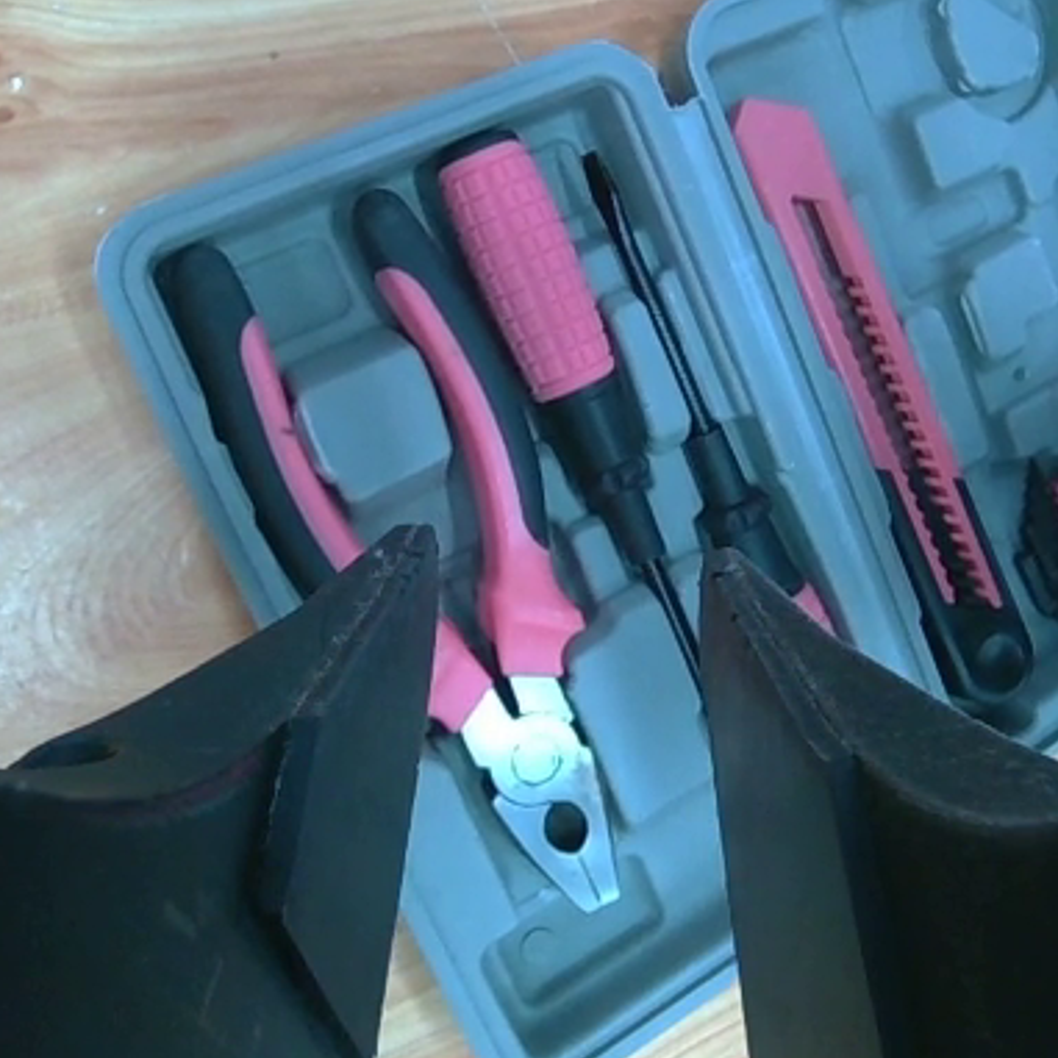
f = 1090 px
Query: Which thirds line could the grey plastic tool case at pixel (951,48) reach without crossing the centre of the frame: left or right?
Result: right
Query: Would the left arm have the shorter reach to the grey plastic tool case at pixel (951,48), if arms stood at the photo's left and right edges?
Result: no
